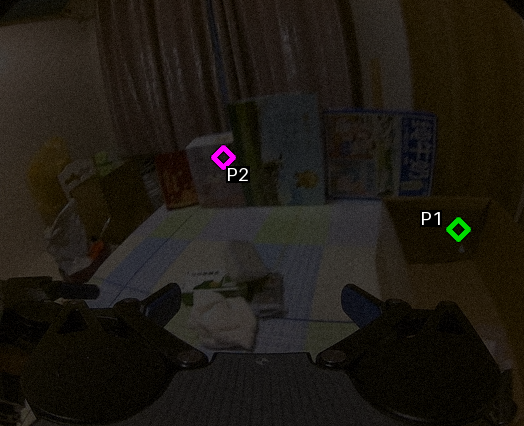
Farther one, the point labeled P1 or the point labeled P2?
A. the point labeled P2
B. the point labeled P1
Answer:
A. the point labeled P2
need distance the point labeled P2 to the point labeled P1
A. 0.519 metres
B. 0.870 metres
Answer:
A. 0.519 metres
